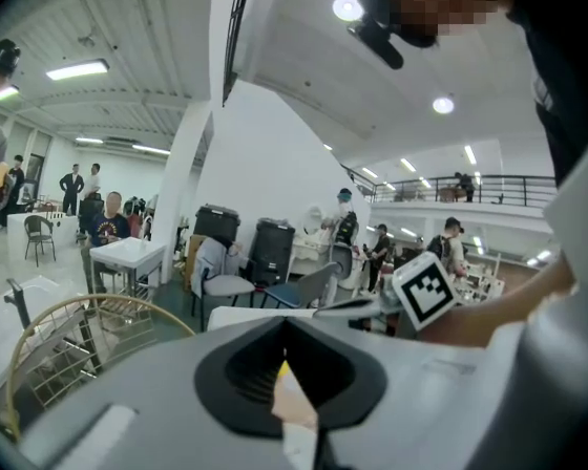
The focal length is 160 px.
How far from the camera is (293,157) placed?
9.556 feet

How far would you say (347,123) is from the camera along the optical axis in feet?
18.61

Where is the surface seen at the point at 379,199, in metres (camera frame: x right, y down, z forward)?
(3.668, -1.502, 6.336)

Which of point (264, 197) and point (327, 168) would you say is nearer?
point (264, 197)

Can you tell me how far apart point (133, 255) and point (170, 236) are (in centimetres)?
57.8

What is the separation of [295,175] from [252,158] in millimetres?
874

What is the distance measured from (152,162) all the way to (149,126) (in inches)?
63.84

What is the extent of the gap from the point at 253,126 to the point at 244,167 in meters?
0.83

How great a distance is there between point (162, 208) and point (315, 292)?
5.937 feet

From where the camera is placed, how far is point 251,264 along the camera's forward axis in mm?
1380

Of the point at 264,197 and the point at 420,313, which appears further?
the point at 264,197

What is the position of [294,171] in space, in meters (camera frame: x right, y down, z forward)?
(0.021, -1.233, 2.952)

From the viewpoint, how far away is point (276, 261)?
2.21 m

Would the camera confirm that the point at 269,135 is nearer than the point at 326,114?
Yes

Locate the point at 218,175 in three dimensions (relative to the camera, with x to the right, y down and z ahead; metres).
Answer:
(-1.242, -1.006, 2.385)

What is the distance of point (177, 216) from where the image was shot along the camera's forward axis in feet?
5.28

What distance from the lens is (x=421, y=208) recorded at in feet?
13.72

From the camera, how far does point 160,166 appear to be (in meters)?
3.61

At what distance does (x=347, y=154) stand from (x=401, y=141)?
9.761 feet

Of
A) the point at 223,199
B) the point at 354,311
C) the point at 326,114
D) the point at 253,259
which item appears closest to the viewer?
the point at 354,311

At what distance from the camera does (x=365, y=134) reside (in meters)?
5.99

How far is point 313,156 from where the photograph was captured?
3.10 m

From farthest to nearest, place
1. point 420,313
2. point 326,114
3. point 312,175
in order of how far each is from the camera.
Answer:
point 326,114 → point 312,175 → point 420,313
